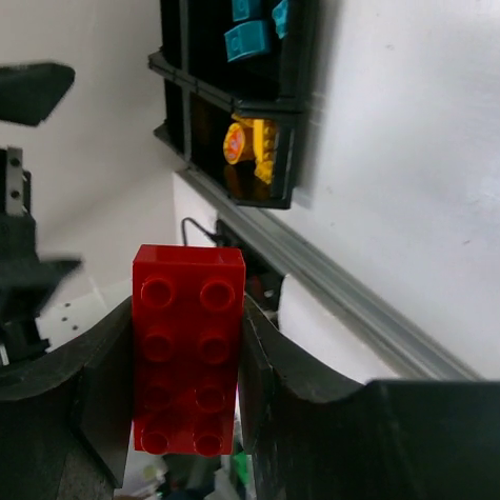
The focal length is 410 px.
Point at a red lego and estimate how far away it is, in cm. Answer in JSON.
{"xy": [187, 288], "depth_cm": 11.6}
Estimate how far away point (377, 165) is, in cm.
40.1
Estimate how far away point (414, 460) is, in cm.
3.0
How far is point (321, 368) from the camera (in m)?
0.081
